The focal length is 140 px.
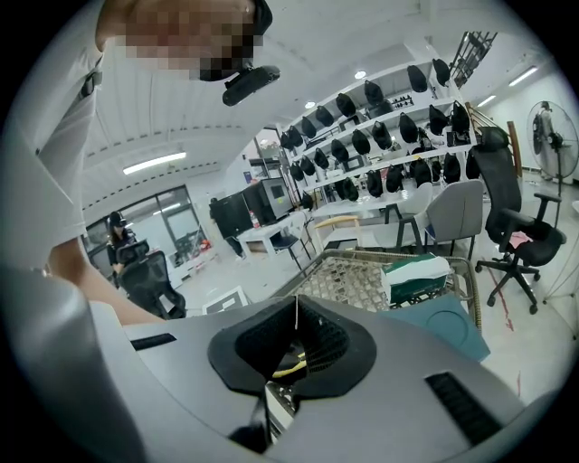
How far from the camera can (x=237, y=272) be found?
2490 millimetres

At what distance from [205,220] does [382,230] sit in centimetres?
379.7

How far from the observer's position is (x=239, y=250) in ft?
9.337

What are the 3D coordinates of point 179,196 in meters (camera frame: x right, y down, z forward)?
(-3.321, -0.969, 3.202)

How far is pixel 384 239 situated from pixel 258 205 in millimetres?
1248

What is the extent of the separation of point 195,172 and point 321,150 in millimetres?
3822

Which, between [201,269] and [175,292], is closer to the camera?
[175,292]

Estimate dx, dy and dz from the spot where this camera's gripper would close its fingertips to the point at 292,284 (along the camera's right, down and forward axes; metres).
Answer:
(-0.001, 0.177, 0.447)

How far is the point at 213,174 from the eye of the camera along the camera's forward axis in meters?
3.689

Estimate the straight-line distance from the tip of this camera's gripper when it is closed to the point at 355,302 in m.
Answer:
0.351

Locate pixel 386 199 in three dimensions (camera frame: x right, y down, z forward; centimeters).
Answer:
(97.9, -32.7, 127.1)

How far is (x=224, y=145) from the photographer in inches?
111.68

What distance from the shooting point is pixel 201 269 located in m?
3.244

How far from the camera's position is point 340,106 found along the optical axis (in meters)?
0.990

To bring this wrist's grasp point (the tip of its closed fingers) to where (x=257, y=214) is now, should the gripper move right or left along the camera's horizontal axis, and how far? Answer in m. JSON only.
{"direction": "left", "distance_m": 0.406}

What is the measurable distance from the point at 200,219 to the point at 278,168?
3938 mm

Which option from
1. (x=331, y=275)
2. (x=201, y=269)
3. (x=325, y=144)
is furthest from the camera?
(x=201, y=269)

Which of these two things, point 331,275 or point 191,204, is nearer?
point 331,275

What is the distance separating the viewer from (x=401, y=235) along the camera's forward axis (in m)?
0.787

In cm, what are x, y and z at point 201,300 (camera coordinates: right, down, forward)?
(-156.2, 118.5, 187.8)

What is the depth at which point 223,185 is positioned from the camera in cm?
391.4

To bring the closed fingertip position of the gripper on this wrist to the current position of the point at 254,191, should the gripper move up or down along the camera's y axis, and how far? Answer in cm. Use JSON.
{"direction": "up", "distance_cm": 46.1}

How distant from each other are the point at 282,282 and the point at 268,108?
10.059ft

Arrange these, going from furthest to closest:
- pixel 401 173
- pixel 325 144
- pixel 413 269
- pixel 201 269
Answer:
pixel 201 269
pixel 325 144
pixel 401 173
pixel 413 269

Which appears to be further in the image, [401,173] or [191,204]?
[191,204]

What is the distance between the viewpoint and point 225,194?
145.35 inches

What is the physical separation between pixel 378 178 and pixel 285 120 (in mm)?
6263
